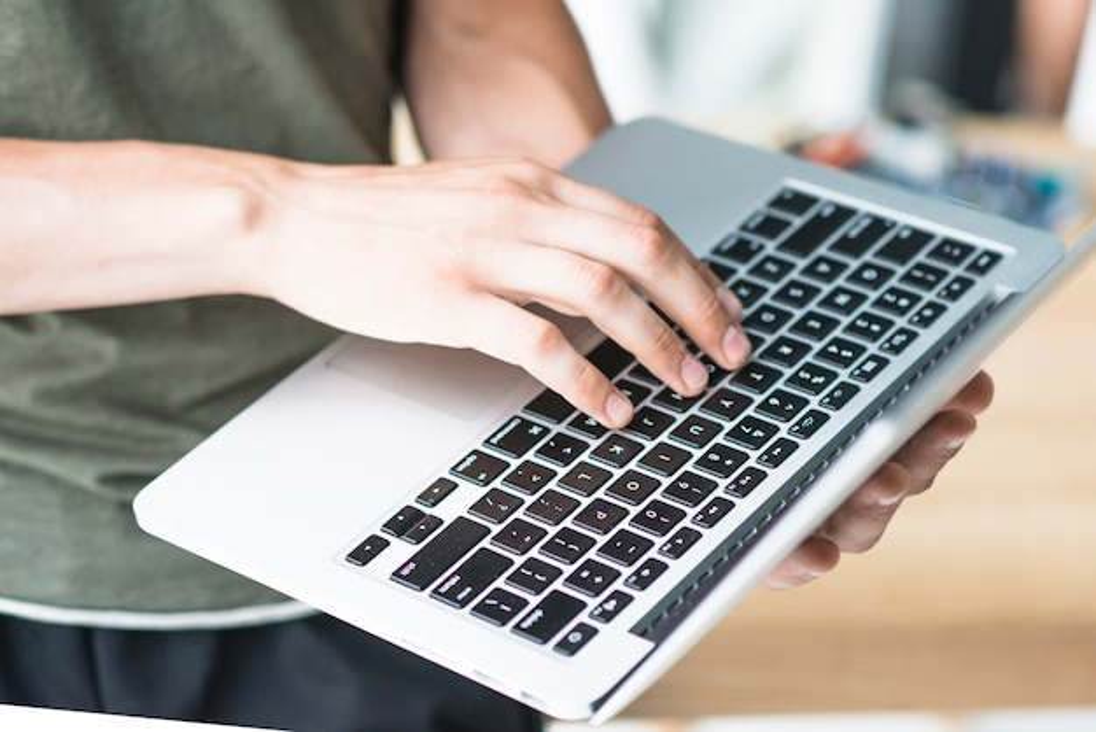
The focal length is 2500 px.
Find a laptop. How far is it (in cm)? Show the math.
Position in the image: (646, 498)
Edges: (261, 582), (1095, 239)
Size in pixels = √((1095 - 261)² + (582 - 239)²) = 902 px
Physical size ≈ 32.0 cm
Distance from the camera = focal length × physical size / size in pixels = 2500 × 32.0 / 902 = 88.7 cm
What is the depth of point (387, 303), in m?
0.881
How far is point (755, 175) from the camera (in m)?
1.030
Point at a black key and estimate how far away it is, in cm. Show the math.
Position in the image: (440, 554)
Edges: (401, 584), (480, 524)
Size in pixels = √((480 - 401)² + (584 - 524)²) = 99 px
Physical size ≈ 3.3 cm
Distance from the camera = focal length × physical size / size in pixels = 2500 × 3.3 / 99 = 83.3 cm
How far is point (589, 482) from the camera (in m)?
0.874
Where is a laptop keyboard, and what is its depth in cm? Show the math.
Position in the image: (680, 450)
Edges: (438, 603), (953, 240)
Size in pixels = √((953 - 438)² + (603 - 240)²) = 630 px
Physical size ≈ 22.3 cm
Distance from the camera = focal length × physical size / size in pixels = 2500 × 22.3 / 630 = 88.5 cm
